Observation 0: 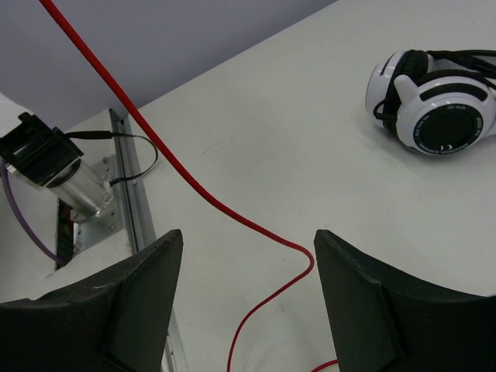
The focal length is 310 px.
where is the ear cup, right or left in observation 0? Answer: Right.
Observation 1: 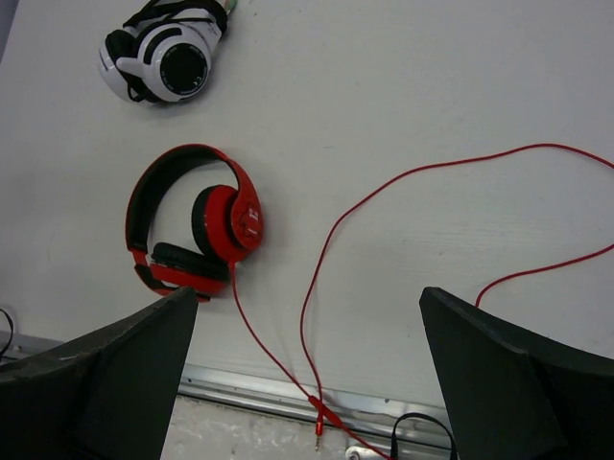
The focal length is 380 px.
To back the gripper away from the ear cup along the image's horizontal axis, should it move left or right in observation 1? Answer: Right.
